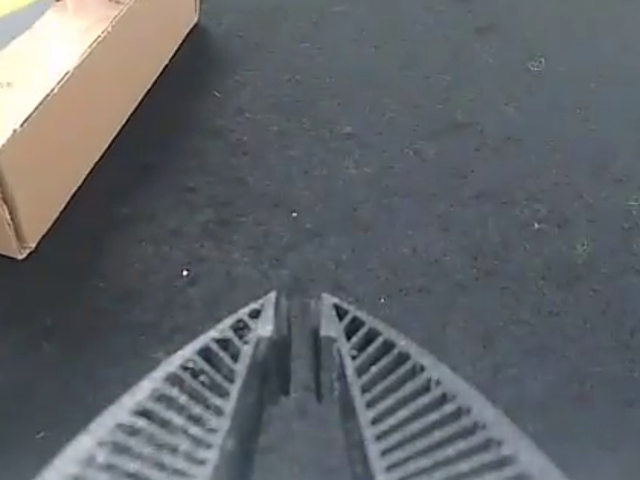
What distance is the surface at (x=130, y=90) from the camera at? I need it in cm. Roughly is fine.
27 cm.
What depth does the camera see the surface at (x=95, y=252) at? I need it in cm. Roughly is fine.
23 cm.
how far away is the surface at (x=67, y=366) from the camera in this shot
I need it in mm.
209 mm.
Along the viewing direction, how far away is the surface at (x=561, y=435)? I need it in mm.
209 mm.
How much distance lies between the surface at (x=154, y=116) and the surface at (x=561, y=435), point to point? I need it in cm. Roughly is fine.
19 cm.
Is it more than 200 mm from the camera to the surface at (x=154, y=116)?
Yes.
